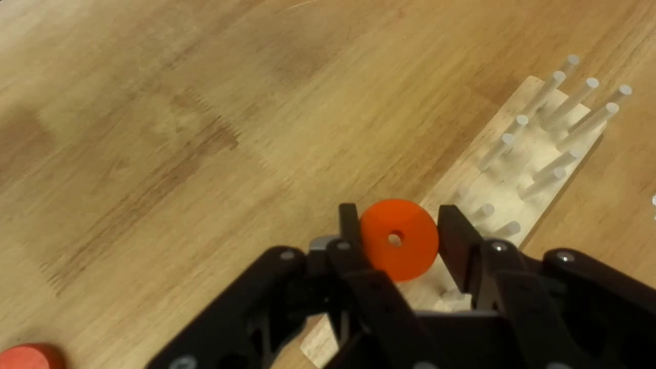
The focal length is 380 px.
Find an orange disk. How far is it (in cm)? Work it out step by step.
Location: (404, 261)
Edge pixels: (391, 199), (409, 280)
Span in pixels = sqrt((409 - 391)**2 + (280 - 199)**2) = 83 px
Actual span ~ 3.7 cm
Distance = focal length * actual span / span in pixels = 380 * 3.7 / 83 = 16.9 cm
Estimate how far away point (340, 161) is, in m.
0.234
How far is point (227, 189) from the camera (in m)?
0.228
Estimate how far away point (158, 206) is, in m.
0.224
